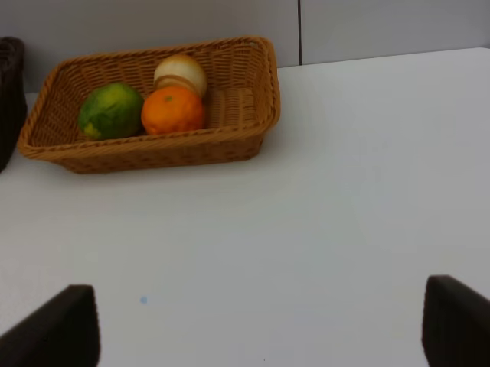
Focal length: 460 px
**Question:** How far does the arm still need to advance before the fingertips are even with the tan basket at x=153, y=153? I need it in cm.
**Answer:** 39.4

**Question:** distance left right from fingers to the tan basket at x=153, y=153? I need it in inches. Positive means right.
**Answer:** -4.1

